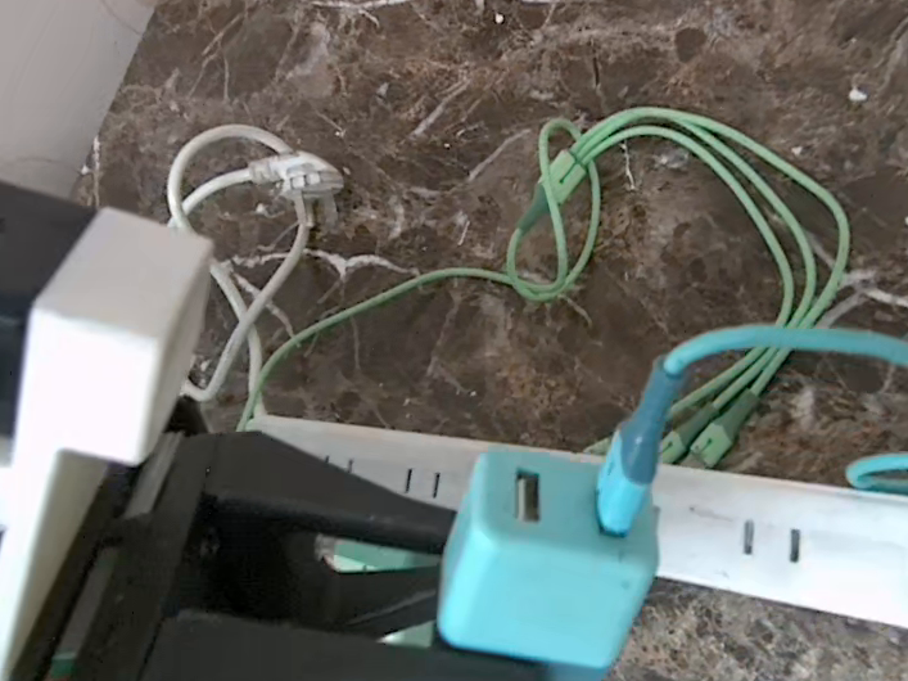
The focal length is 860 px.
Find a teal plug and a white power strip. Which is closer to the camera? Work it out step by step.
Teal plug: at (545, 586), depth ≈ 17.5 cm
White power strip: at (888, 559), depth ≈ 22.0 cm
Compare the depths: 17.5 < 22.0
Closer to the camera: teal plug
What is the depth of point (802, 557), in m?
0.23
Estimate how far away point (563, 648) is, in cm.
18.4
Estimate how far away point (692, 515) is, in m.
0.25
